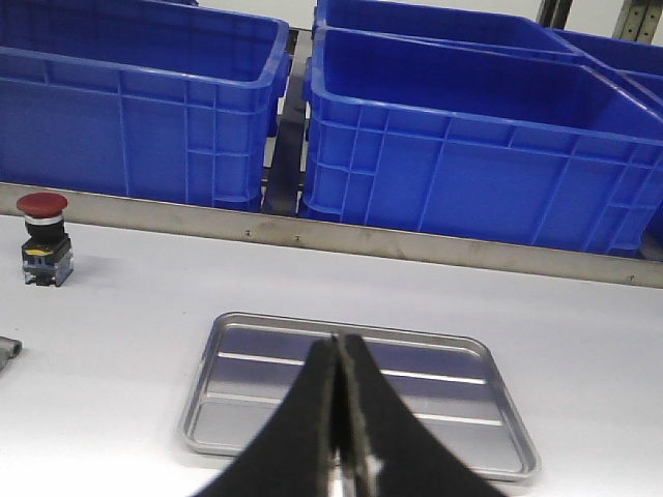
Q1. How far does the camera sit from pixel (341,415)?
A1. 9.1 centimeters

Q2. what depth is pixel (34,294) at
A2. 44.3 centimeters

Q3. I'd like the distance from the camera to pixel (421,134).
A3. 53.1 centimeters

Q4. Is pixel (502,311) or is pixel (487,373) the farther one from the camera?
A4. pixel (502,311)

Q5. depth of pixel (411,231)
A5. 59.9 centimeters

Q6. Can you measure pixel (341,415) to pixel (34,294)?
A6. 43.5 centimeters

